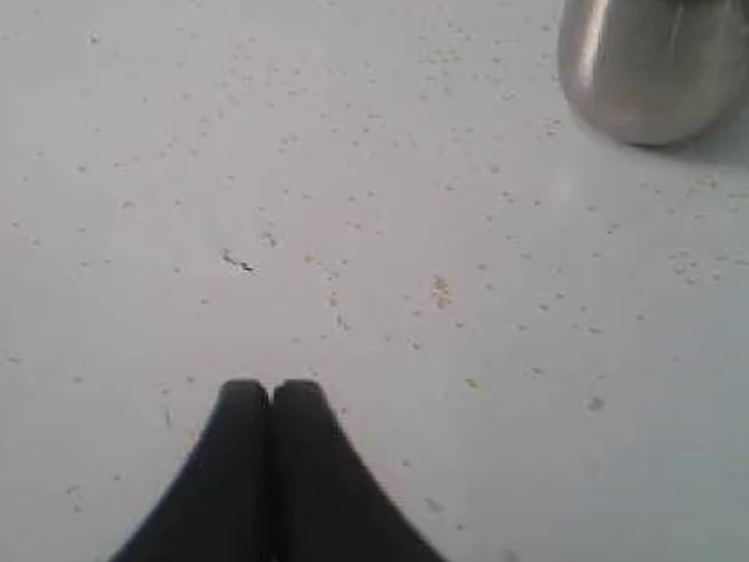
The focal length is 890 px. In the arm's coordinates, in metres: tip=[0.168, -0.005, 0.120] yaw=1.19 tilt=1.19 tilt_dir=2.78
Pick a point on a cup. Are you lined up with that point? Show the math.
Cup: at (668, 17)
Going straight down, the gripper lands: below the picture
Error right in the picture ≈ 0.137 m
Error up in the picture ≈ 0.207 m
Picture right, in the arm's axes = (cos(yaw), sin(yaw)) = (cos(1.19), sin(1.19)) = (0.372, 0.928)
Picture up, in the arm's axes = (-sin(yaw), cos(yaw)) = (-0.928, 0.372)
Move = error right × picture right + error up × picture up = 0.137 × (0.372, 0.928) + 0.207 × (-0.928, 0.372) = (-0.141, 0.204) m
Target = tip + move = (0.168, -0.005) + (-0.141, 0.204) = (0.027, 0.199) m
Length of the move = √((-0.141)² + 0.204²) = 0.248 m
Lined up (within 0.02 m)? 0.248 ≥ 0.02, so no
